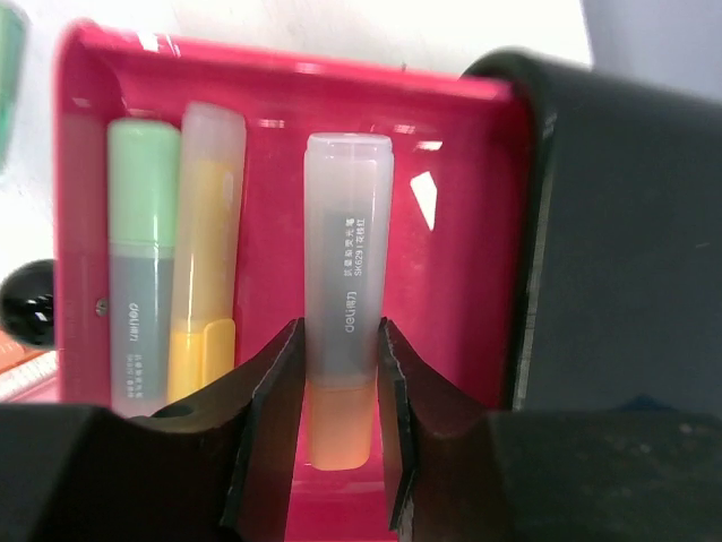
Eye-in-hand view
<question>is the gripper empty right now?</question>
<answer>No, it's holding a highlighter.</answer>
<question>Find the real distance, not the image one, between the surface at (18, 428) and the green highlighter @ (144, 248).</question>
<answer>~12.4 cm.</answer>
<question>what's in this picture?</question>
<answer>A dark gripper holds a highlighter with an orange end over a pinkish-red drawer that has a green and a yellow highlighter in it.</answer>
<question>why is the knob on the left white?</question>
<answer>The knob on the left is black, not white.</answer>
<question>Find out if the surface at (369, 164) is farther than 6 cm from the camera
(Y/N)</question>
<answer>Y.</answer>
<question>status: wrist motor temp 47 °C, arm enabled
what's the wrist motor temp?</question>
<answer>47 °C</answer>
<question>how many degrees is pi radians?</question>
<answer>180 degrees</answer>
